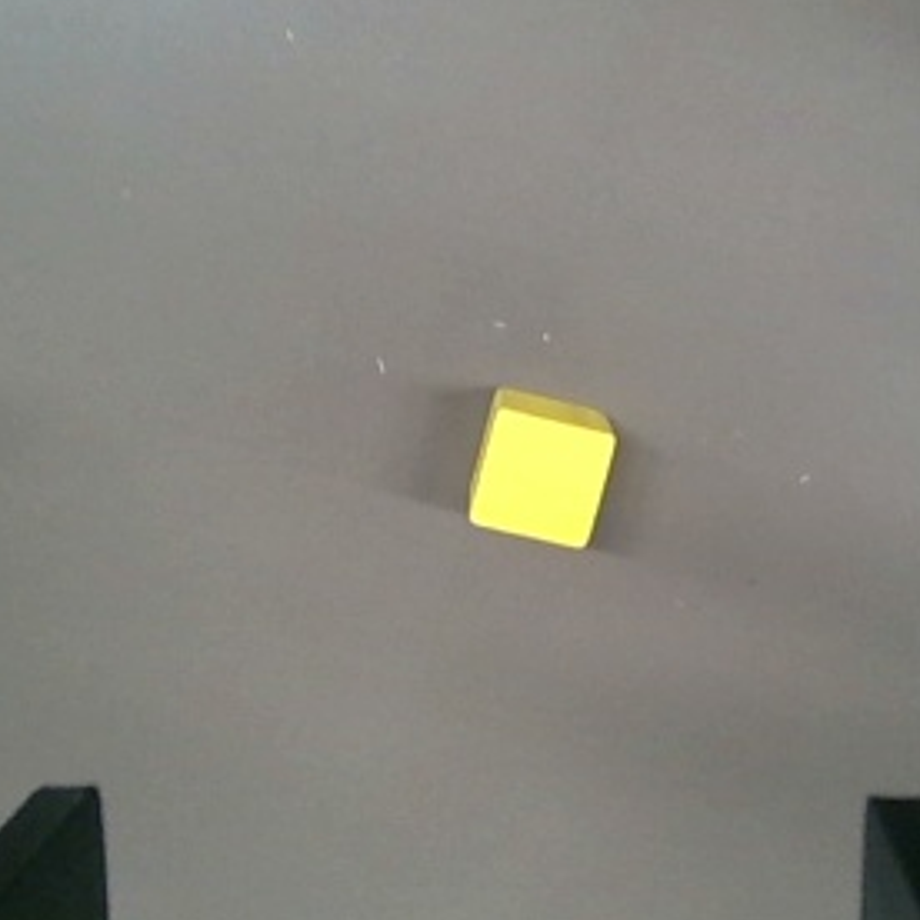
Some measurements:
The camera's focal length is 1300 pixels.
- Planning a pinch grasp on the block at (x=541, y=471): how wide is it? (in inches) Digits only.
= 2.0
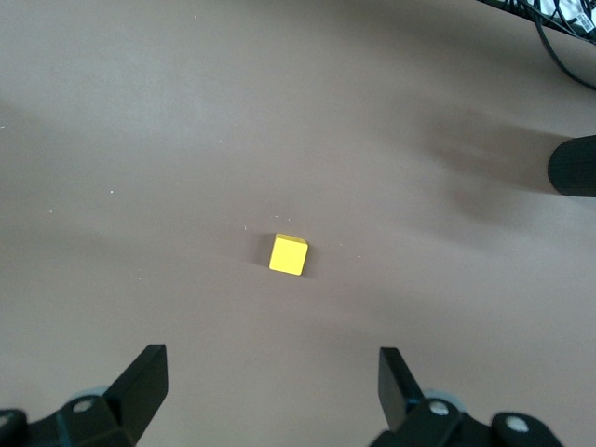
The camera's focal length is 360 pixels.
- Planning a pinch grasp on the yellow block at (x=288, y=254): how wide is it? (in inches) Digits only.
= 2.1
